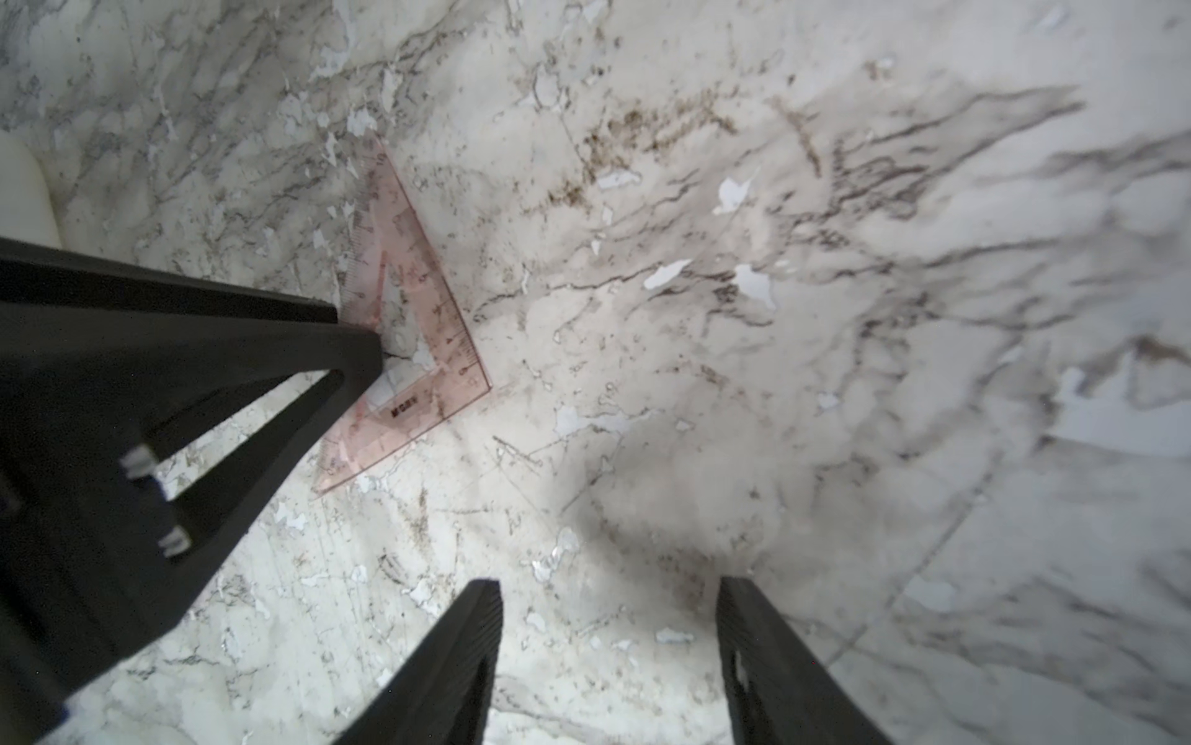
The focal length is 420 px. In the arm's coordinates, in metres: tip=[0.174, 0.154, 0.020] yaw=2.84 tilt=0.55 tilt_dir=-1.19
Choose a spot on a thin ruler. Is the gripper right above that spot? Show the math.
Thin ruler: pixel (394, 272)
Where the gripper would land: (624, 569)
Gap right in the image ≈ -0.076 m
Gap up in the image ≈ 0.077 m
Image right, in the arm's axes = (cos(yaw), sin(yaw)) = (cos(2.84), sin(2.84)) = (-0.955, 0.297)
Image up, in the arm's axes = (-sin(yaw), cos(yaw)) = (-0.297, -0.955)
Move = gap right * image right + gap up * image up = -0.076 * (-0.955, 0.297) + 0.077 * (-0.297, -0.955) = (0.050, -0.096) m
New position = tip + move = (0.174, 0.154) + (0.050, -0.096) = (0.224, 0.058) m
Distance to move = sqrt(0.050^2 + (-0.096)^2) = 0.108 m
Lined up (within 0.02 m)? 0.108 >= 0.02, so no
